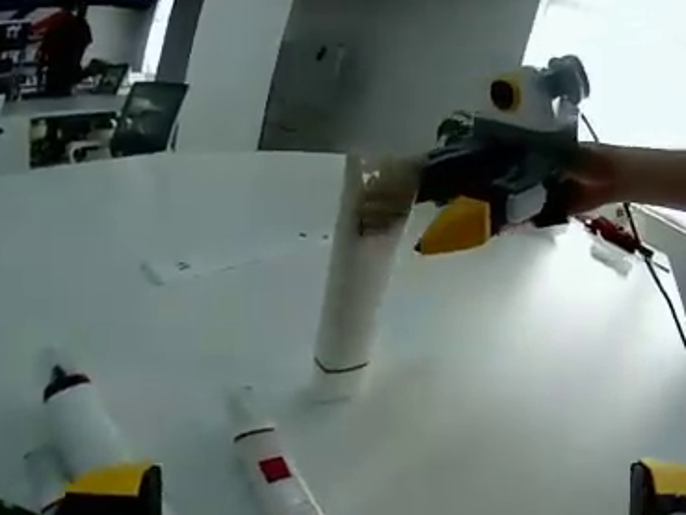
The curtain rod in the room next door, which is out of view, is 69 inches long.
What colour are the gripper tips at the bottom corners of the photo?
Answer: They are yellow and black.
I'd like the distance from the camera to pixel (x=240, y=289). [millimetres] Number only.
Answer: 416
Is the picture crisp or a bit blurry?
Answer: A bit blurry
What's the distance to the spot at (x=281, y=493) from the camera position (millimetres)? Number only.
Answer: 180
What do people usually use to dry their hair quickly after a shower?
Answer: A hair dryer
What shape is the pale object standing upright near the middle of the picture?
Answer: A tall cylinder
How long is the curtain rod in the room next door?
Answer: 69 inches
